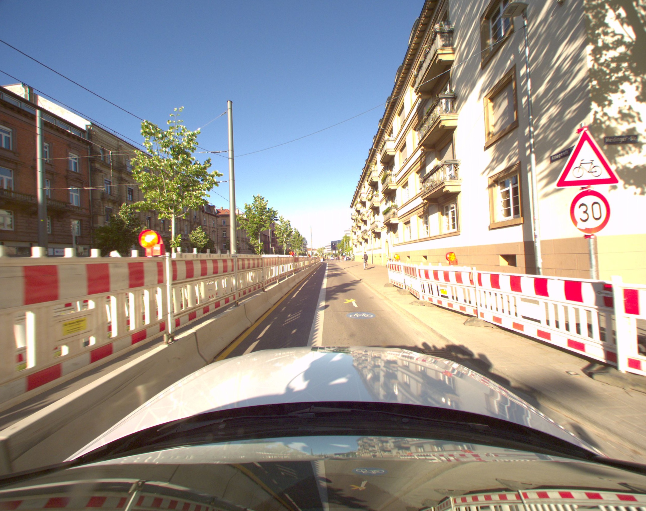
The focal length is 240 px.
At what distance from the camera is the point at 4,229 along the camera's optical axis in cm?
2171

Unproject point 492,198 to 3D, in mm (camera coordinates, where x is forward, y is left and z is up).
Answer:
(9478, -6451, 2132)

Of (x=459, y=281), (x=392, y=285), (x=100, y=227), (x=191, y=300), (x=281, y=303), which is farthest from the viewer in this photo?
(x=100, y=227)

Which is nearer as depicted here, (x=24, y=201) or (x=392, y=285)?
(x=392, y=285)

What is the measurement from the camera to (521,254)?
811cm

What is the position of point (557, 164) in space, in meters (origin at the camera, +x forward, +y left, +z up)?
(3.35, -3.19, 1.22)

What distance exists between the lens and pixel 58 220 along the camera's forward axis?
26086mm

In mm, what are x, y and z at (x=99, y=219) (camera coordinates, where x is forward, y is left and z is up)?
(30283, 28516, 4216)

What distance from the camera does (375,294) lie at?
9137 mm

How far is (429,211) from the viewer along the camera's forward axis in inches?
632

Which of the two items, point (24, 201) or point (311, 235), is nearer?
point (24, 201)

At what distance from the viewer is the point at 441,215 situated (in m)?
13.9

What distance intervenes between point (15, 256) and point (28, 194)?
574 centimetres

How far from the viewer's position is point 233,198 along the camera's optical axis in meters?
12.5

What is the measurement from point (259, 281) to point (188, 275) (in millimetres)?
3478

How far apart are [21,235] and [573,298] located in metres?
37.8

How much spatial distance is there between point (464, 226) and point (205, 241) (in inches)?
1022

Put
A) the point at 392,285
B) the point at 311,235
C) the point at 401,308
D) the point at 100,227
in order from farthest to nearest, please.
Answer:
the point at 311,235 → the point at 100,227 → the point at 392,285 → the point at 401,308

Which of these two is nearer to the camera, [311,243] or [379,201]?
[379,201]

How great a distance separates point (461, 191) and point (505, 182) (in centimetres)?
226

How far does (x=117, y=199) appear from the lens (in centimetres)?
3348

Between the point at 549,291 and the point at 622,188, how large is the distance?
5184mm

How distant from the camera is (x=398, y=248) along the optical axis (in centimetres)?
2283
